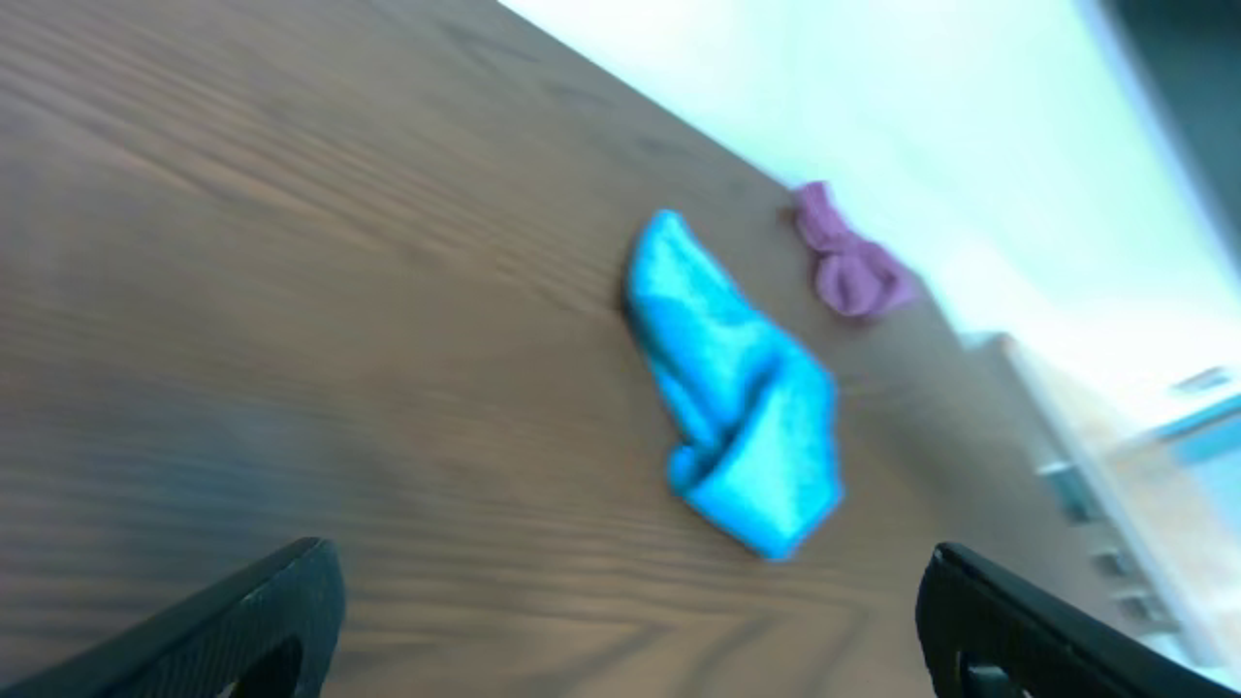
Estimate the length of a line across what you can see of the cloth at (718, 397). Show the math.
Real size ≈ 18.2 cm
Edge pixels: (626, 299), (827, 512)
Size in the image = √((827 - 626)² + (512 - 299)²) = 293 px
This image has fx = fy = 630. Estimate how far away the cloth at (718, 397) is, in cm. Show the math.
Depth = focal length · real size / size in the image = 630 · 18.2 / 293 = 39.1 cm
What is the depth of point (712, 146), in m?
0.719
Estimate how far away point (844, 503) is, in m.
0.468
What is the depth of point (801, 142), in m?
0.783
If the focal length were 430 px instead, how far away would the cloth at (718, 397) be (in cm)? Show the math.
Depth = focal length · real size / size in the image = 430 · 18.2 / 293 = 26.7 cm
